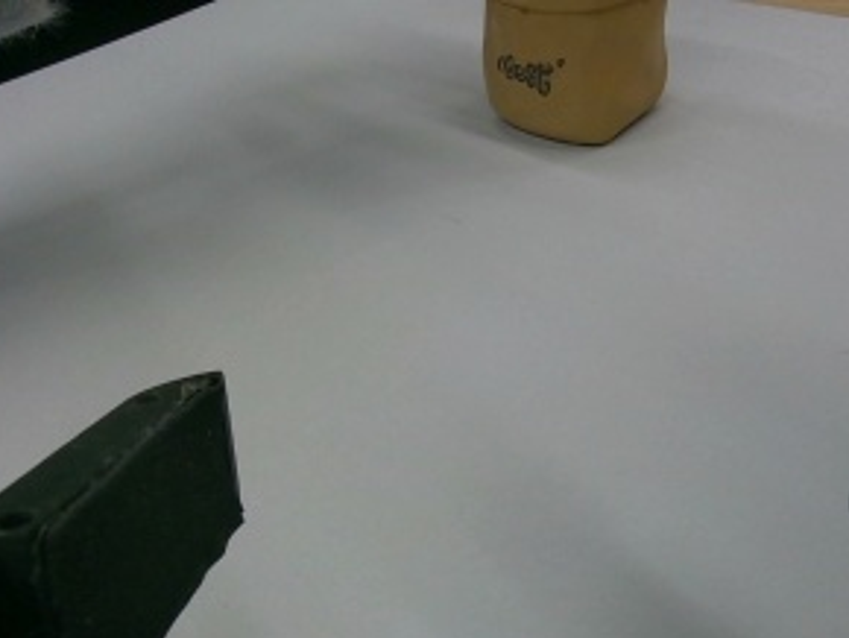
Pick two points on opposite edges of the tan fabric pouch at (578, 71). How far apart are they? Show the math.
True span ≈ 8.1 cm
Opposite edges: (484, 71), (666, 71)
Span in pixels = 666 − 484 = 182 px
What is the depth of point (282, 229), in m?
0.28
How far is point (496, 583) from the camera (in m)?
0.15
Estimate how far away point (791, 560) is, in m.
0.14
